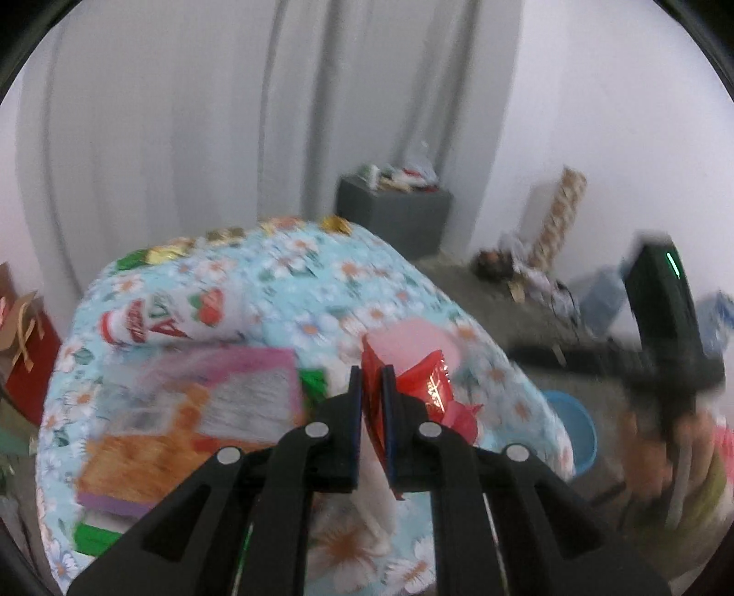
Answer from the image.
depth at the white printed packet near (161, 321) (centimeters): 23.2
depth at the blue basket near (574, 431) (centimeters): 57.9
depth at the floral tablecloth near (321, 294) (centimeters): 37.5
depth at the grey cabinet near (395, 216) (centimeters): 124.2
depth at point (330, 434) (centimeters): 7.5
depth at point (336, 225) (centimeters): 54.3
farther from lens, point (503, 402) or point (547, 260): point (547, 260)
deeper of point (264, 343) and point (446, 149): point (446, 149)
